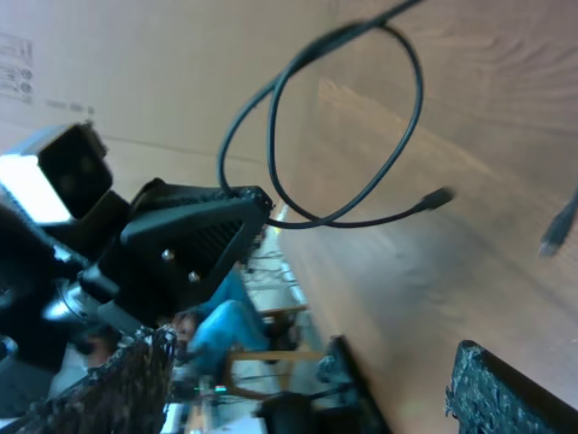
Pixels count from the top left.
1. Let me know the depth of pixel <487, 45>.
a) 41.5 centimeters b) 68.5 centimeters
a) 41.5 centimeters
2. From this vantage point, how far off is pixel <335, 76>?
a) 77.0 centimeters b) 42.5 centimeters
a) 77.0 centimeters
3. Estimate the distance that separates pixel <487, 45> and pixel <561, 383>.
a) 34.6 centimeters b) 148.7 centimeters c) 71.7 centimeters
a) 34.6 centimeters
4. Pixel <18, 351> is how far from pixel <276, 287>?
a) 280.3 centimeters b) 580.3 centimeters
a) 280.3 centimeters
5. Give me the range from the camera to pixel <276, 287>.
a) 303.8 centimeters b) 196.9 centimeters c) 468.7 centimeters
a) 303.8 centimeters
